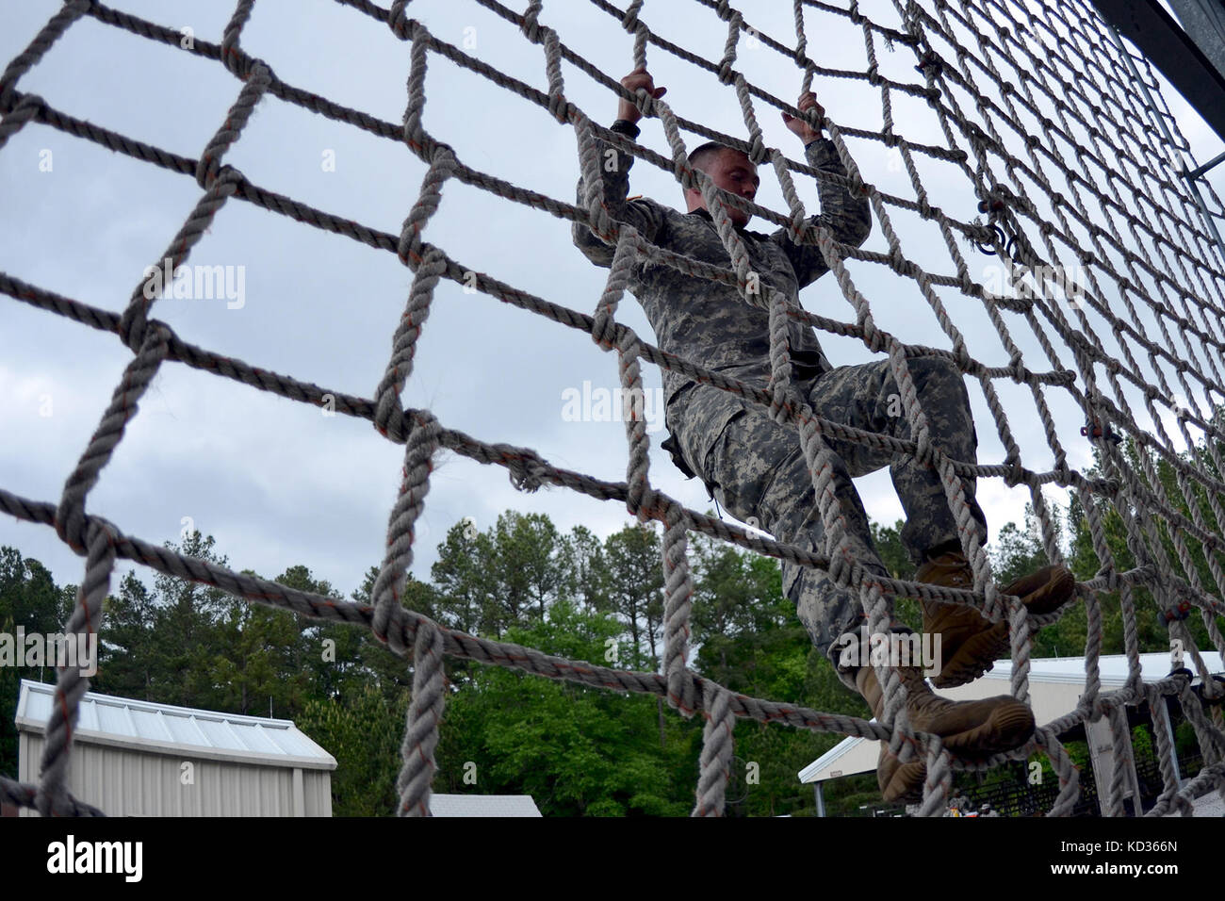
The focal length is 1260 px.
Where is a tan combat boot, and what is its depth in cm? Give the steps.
Pixel: (946, 724)
Edges: (881, 743), (1033, 722)
Span in pixels = √((1033 − 881)² + (743 − 722)²) = 153 px
Physical span ≈ 27.6 cm
Depth = focal length × physical span / span in pixels = 1260 × 27.6 / 153 = 227.3 cm
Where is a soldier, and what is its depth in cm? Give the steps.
Pixel: (775, 450)
Edges: (623, 82), (990, 754)
Span in pixels = √((990 − 623)² + (754 − 82)²) = 766 px
Physical span ≈ 176.9 cm
Depth = focal length × physical span / span in pixels = 1260 × 176.9 / 766 = 291.0 cm
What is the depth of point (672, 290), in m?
3.360
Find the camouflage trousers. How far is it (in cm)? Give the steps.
Pixel: (791, 497)
Edges: (746, 521), (969, 408)
Span in pixels = √((969 − 746)² + (521 − 408)²) = 250 px
Physical span ≈ 56.6 cm
Depth = focal length × physical span / span in pixels = 1260 × 56.6 / 250 = 285.3 cm
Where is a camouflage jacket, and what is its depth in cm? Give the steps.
Pixel: (719, 304)
Edges: (699, 471), (808, 145)
Span in pixels = √((808 − 699)² + (471 − 145)²) = 344 px
Physical span ≈ 90.6 cm
Depth = focal length × physical span / span in pixels = 1260 × 90.6 / 344 = 331.8 cm
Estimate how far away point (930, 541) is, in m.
2.787
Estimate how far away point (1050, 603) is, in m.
2.601
